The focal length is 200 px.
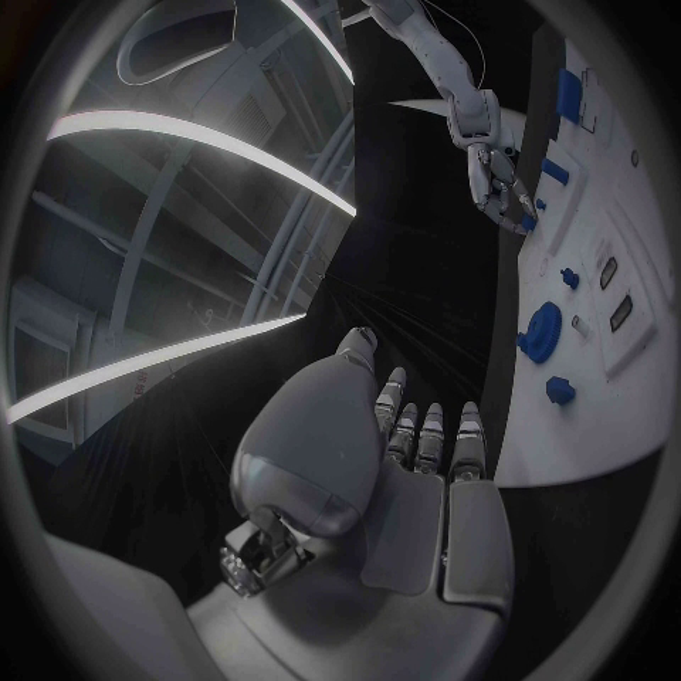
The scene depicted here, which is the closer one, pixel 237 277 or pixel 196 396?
pixel 196 396

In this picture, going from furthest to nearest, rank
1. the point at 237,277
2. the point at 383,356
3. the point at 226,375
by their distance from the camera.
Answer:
the point at 237,277 > the point at 383,356 > the point at 226,375

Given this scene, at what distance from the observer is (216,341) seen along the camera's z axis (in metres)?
1.548

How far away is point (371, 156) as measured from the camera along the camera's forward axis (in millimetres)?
1347

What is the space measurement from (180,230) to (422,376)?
8.470 ft

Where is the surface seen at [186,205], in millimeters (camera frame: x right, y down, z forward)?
(-1666, -1162, 1457)

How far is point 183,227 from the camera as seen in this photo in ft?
5.191

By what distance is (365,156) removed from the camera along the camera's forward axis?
1.380 m

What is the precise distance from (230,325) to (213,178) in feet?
4.985

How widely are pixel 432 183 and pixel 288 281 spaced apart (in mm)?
2343

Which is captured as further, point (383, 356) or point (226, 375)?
point (383, 356)

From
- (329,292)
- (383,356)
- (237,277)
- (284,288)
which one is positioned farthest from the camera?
(284,288)

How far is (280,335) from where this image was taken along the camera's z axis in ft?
4.942

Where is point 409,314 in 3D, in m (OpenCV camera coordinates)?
(0.443, -0.148, 1.255)

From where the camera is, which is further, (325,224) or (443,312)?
(325,224)

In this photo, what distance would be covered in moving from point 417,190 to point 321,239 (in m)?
2.178

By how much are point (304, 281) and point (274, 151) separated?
5.610 ft

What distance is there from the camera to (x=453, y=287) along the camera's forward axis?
1.189 m

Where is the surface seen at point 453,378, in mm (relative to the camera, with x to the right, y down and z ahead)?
(616, 164, 977)

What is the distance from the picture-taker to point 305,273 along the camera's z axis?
3.123m

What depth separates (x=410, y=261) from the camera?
4.537 feet

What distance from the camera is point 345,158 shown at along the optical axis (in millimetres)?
2929

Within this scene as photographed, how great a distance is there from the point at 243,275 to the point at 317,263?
52.43 inches
